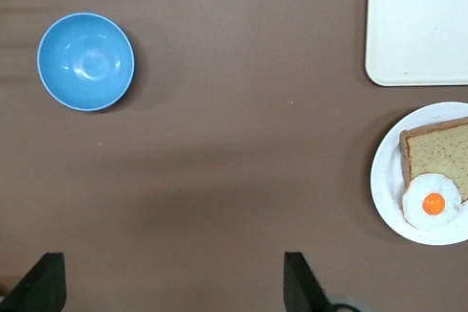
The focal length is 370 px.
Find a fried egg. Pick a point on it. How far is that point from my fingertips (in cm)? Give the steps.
Where the fingertips would meet: pixel (175, 260), depth ≈ 16.4 cm
Fried egg: pixel (431, 197), depth ≈ 55.0 cm
Forward = object depth − fingertip depth = 55.0 − 16.4 = 38.6 cm
Right of the fingertips ≈ 35.7 cm
Down from the fingertips ≈ 5.4 cm
Total distance = √(forward² + right² + down²) = √(38.6² + 35.7² + 5.4²) = 52.9 cm
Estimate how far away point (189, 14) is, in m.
0.553
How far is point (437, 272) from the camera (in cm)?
60.2
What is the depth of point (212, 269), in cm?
60.0
